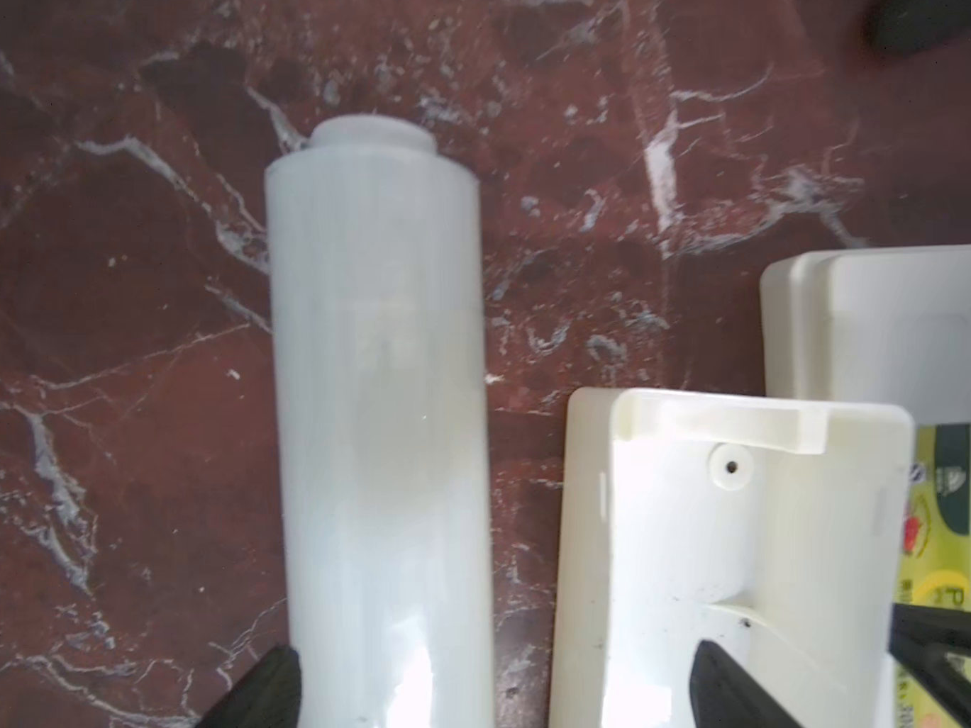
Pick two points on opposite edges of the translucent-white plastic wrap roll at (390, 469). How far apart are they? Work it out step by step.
Physical size ≈ 6.0 cm
Opposite edges: (281, 474), (487, 465)
Size in the image = √((487 - 281)² + (474 - 465)²) = 206 px
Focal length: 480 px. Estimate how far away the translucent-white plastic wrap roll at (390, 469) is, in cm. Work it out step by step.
Distance = focal length × physical size / size in the image = 480 × 6.0 / 206 = 14.0 cm
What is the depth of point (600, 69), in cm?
19.1
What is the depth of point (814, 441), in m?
0.17
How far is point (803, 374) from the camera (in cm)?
18.6
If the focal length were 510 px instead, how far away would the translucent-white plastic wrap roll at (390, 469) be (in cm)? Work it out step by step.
Distance = focal length × physical size / size in the image = 510 × 6.0 / 206 = 14.9 cm
